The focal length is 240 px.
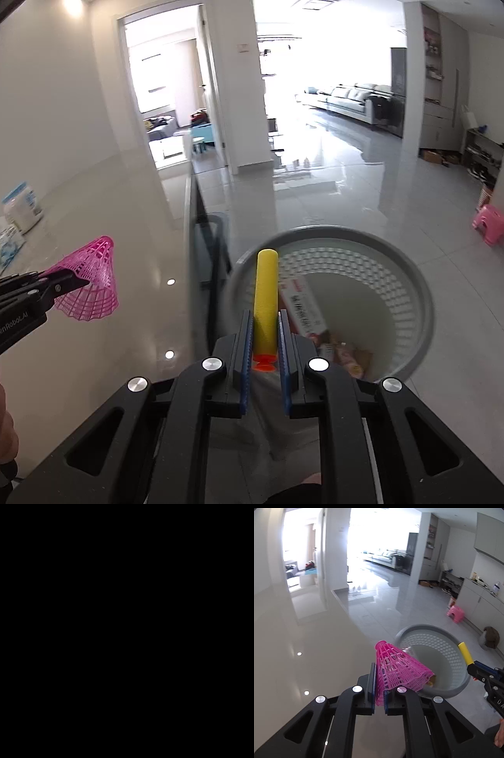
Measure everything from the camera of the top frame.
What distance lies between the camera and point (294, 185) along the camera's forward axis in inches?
78.52

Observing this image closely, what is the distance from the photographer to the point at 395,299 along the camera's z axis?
27.5 centimetres

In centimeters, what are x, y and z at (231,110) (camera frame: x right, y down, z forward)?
(-20.0, -130.5, 192.0)

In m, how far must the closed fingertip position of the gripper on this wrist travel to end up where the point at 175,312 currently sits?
0.15

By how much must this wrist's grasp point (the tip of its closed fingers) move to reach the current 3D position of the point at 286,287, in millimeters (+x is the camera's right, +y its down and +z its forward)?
(40, 5, 195)

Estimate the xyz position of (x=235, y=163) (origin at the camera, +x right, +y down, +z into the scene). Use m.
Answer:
(-0.163, -0.898, 2.277)

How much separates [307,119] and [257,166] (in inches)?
110.72

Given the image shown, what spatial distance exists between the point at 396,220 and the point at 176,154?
4.901ft

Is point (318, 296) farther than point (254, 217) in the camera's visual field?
No

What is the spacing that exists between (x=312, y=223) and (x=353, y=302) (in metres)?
1.26

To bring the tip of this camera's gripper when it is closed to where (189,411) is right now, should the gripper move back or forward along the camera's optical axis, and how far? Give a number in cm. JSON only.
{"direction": "back", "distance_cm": 7.2}

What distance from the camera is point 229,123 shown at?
199.9 cm

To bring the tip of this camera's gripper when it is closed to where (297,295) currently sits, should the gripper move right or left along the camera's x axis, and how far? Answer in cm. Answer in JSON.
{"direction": "right", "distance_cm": 5.6}

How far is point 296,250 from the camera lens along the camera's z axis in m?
0.34

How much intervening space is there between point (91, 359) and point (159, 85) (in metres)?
6.23

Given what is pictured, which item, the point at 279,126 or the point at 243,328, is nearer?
the point at 243,328

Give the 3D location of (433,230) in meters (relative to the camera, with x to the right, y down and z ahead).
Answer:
(1.277, -0.171, 1.334)

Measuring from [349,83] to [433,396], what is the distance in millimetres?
5863

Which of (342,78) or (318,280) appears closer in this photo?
(318,280)

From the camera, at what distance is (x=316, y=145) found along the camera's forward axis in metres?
2.85

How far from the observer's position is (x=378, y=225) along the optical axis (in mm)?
1456

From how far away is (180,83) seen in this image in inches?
176.76

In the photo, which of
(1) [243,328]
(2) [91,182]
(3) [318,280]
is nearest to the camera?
(1) [243,328]

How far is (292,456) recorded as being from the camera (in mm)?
544

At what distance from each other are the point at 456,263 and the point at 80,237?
1.78m

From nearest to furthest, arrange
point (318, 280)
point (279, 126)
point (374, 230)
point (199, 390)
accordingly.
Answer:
point (199, 390) < point (318, 280) < point (374, 230) < point (279, 126)

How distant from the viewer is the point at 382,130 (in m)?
3.55
